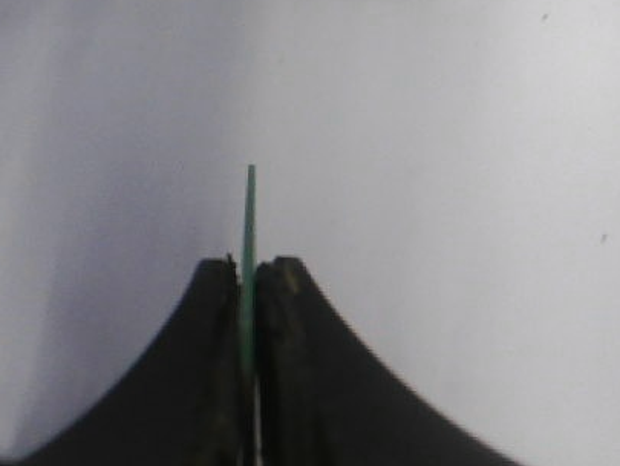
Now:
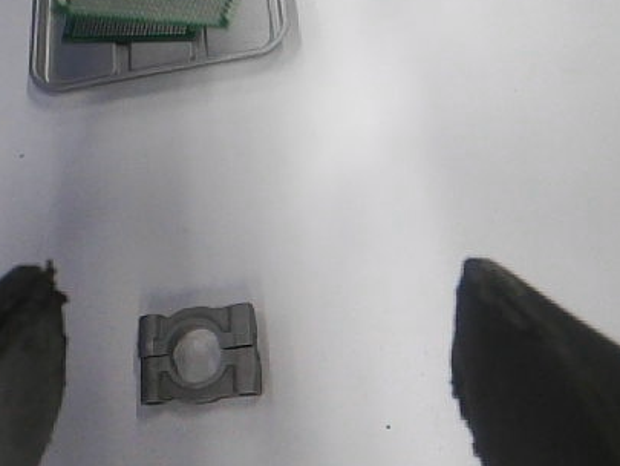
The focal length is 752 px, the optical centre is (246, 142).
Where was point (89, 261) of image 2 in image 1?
out of view
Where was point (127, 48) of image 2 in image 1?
out of view
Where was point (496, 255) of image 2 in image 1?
out of view
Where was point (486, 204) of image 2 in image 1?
out of view
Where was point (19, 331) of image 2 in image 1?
on the gripper
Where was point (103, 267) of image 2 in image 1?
out of view
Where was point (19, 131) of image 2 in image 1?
out of view
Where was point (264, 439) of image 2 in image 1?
[422, 7]
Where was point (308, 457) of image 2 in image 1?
[462, 28]
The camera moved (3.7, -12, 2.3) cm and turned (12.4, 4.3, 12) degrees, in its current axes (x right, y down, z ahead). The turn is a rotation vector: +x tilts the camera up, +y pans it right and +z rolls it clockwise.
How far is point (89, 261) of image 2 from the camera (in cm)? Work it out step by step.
Same point in image 1: out of view, so can't triangulate
Depth by eye ≈ 35.5 cm
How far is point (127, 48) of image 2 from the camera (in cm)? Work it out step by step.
Same point in image 1: out of view, so can't triangulate
Depth by eye ≈ 40.6 cm
